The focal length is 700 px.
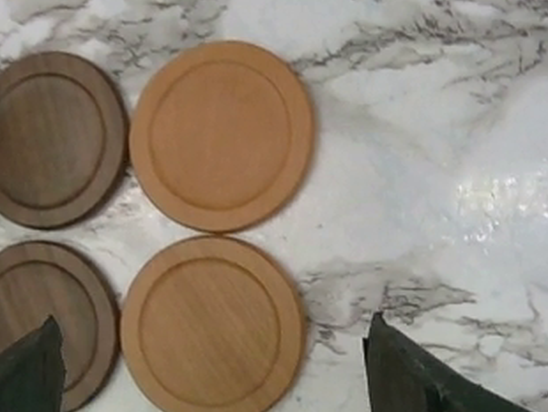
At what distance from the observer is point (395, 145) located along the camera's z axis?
31.7cm

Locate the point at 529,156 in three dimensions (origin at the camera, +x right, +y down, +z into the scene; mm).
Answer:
(110, -21, 305)

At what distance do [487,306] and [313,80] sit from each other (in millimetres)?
128

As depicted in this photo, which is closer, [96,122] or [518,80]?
[518,80]

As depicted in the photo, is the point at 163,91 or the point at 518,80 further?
the point at 163,91

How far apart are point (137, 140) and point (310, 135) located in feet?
0.276

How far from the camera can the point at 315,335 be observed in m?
0.318

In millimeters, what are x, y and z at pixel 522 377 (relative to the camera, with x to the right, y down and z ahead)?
(107, 74, 299)

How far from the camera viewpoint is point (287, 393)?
319mm

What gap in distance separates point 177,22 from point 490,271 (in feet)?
0.618

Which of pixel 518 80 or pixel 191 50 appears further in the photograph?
pixel 191 50

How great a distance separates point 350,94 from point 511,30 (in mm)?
74

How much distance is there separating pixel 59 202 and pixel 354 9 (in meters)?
0.169

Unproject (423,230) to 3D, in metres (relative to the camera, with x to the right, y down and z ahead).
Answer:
(0.066, 0.011, 0.312)

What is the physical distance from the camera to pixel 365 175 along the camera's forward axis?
0.319 metres

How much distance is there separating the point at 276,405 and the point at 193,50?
0.565ft

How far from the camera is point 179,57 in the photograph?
335 mm

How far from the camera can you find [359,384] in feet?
1.025

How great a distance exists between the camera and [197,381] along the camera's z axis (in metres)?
0.322

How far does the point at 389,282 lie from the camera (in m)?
0.313

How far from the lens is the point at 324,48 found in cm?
32.7
